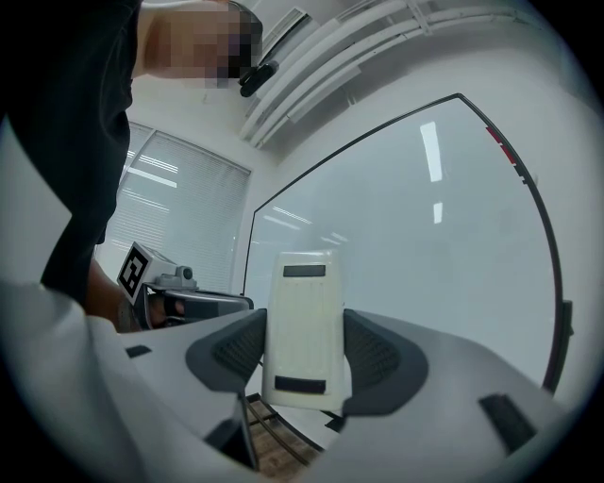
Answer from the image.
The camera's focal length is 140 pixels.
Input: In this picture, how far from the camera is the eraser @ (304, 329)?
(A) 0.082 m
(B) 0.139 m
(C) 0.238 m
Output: A
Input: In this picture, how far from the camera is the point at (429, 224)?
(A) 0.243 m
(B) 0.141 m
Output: A
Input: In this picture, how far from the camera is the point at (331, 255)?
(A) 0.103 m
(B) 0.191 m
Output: A
